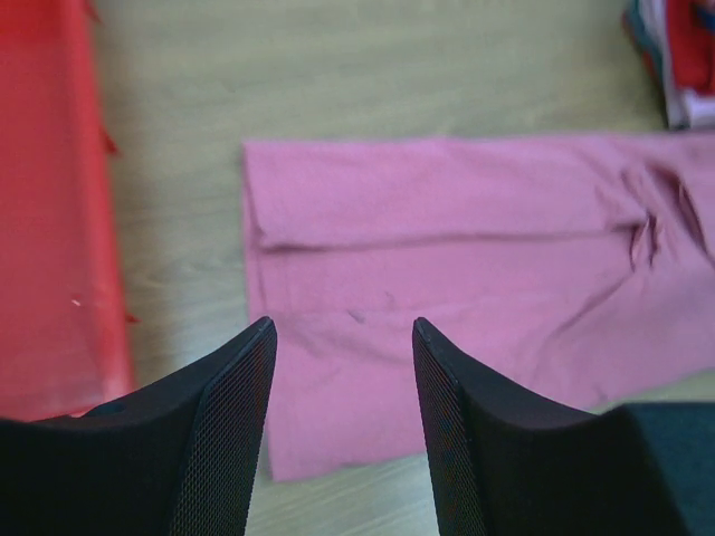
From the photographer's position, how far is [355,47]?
451 millimetres

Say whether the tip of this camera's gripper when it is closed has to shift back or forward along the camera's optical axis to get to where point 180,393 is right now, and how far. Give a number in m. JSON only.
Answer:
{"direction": "back", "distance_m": 0.065}

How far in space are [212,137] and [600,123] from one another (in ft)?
1.351

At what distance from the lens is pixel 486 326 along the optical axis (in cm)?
37.4

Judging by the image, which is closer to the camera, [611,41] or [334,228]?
[334,228]

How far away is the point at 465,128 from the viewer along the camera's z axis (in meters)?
0.444

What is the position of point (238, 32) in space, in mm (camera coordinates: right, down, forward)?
(-121, -238, 430)

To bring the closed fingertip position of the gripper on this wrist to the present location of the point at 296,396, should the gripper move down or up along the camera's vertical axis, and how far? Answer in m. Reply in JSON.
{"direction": "down", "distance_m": 0.074}

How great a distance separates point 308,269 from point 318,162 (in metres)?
0.100

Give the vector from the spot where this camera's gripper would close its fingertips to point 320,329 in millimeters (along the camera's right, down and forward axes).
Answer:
(-25, 25, 189)

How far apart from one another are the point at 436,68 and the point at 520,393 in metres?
0.450

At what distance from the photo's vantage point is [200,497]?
0.261ft

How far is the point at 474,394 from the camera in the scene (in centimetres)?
8.2

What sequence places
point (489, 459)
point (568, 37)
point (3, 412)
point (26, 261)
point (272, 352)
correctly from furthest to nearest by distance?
point (568, 37), point (26, 261), point (3, 412), point (272, 352), point (489, 459)

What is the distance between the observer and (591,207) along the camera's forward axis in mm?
435

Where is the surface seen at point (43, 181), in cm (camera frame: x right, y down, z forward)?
(-25.3, -7.3, 34.5)

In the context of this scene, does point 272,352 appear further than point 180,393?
Yes

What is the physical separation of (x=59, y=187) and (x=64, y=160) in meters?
0.024

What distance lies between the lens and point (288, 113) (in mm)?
411

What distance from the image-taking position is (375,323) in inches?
13.75

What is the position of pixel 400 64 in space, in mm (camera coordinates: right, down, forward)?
(42, -219, 455)

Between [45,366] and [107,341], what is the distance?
101 millimetres

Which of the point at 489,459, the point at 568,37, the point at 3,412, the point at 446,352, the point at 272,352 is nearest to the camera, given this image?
the point at 489,459

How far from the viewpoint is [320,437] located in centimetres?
32.0

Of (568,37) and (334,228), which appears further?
(568,37)

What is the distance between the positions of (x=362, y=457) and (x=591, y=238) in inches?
11.89

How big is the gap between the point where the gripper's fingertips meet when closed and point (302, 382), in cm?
19.8
